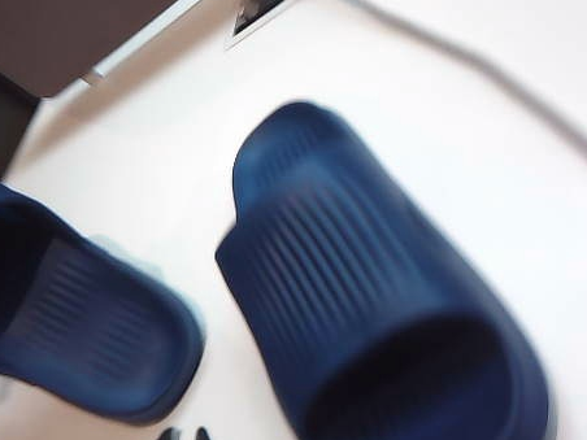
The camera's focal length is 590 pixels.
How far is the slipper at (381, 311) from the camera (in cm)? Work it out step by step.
Actual span: about 10.0 cm
Opposite edges: (276, 391), (457, 255)
Span in the image = sqrt((457 - 276)^2 + (391 - 255)^2) = 226 px
Distance = focal length * actual span / span in the image = 590 * 10.0 / 226 = 26.1 cm
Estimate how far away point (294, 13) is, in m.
0.549
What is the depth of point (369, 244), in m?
0.249
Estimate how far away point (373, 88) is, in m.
0.401
